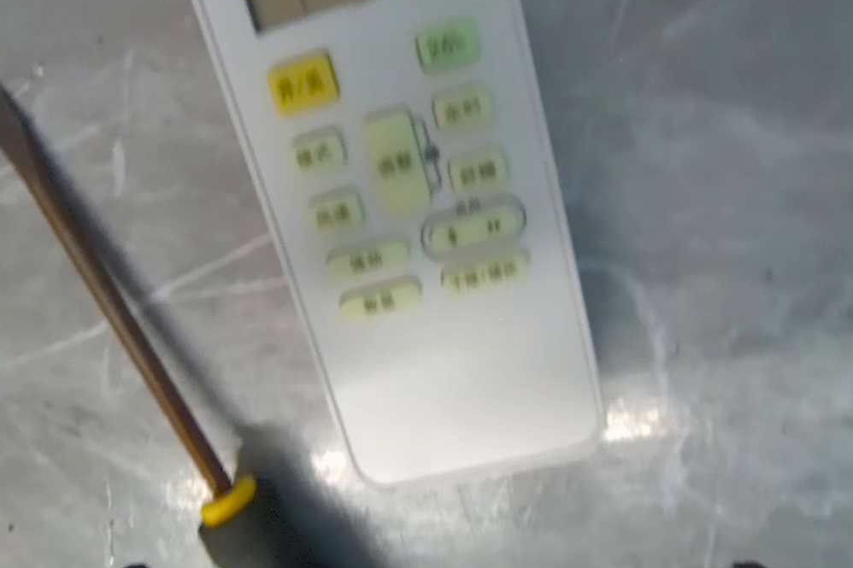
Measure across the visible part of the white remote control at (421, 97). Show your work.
True size: about 5.4 cm
Edges: (240, 137), (534, 73)
Apparent size = sqrt((534 - 240)^2 + (137 - 73)^2) = 301 px
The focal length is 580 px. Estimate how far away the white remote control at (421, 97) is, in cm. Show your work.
Depth = focal length * true size / apparent size = 580 * 5.4 / 301 = 10.4 cm
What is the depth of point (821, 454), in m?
0.131
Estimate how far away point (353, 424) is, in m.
0.120
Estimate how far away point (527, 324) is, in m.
0.110
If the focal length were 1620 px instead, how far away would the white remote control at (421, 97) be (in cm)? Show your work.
Depth = focal length * true size / apparent size = 1620 * 5.4 / 301 = 29.1 cm
